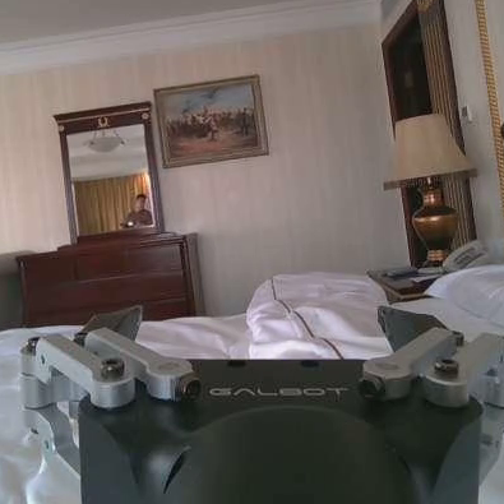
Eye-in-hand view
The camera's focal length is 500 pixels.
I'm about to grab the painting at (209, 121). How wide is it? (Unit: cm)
Somewhere near 77.3 centimeters.
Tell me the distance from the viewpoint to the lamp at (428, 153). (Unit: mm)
Estimated at 2292 millimeters.
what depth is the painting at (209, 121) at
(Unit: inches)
That's 145.7 inches.
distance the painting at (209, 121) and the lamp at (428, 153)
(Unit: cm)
181.0 centimeters or so.
